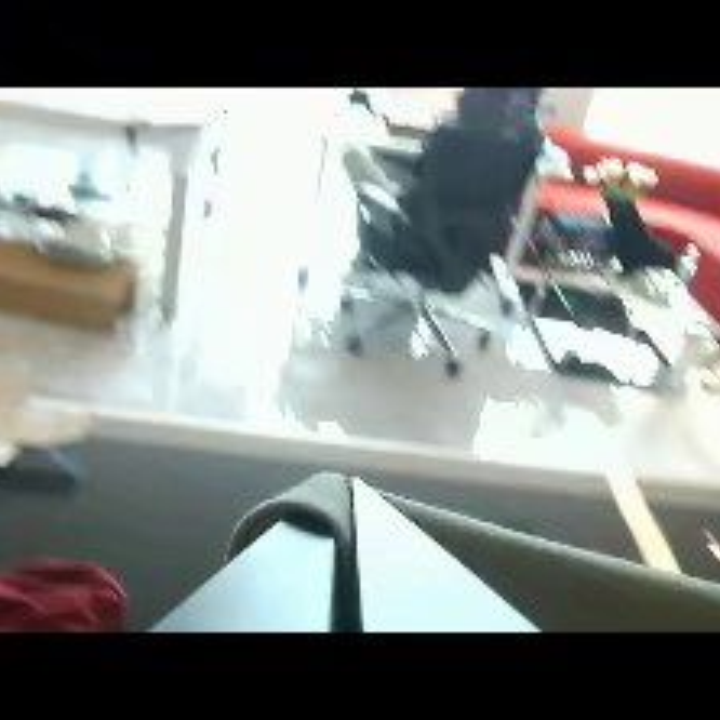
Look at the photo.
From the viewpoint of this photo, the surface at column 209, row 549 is 95 cm away.
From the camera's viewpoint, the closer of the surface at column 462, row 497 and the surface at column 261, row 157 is the surface at column 462, row 497.
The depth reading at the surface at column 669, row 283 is 351 cm.
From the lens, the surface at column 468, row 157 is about 271 cm away.
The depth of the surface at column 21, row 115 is 264 cm.
